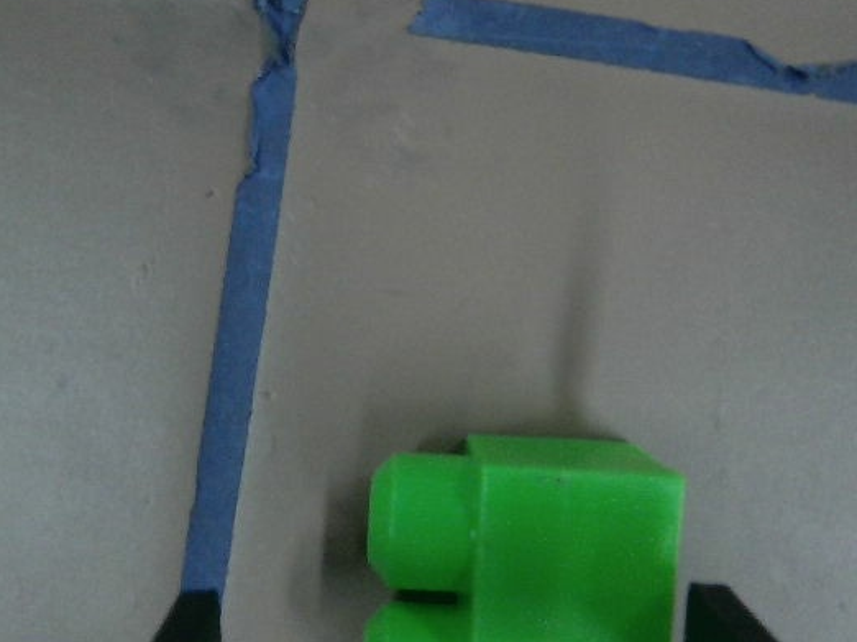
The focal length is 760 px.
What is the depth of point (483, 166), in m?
0.17
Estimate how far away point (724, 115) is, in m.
0.17
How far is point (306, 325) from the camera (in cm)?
17.1
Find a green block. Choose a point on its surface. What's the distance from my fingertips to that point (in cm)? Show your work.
Where the fingertips would meet: at (448, 605), depth ≈ 16.0 cm
Green block: at (550, 536), depth ≈ 14.0 cm
Forward = object depth - fingertip depth = 14.0 - 16.0 = -2.0 cm
Right of the fingertips ≈ 1.7 cm
Down from the fingertips ≈ -2.0 cm
Straight-line distance = √(forward² + right² + down²) = √((-2.0)² + 1.7² + (-2.0)²) = 3.3 cm
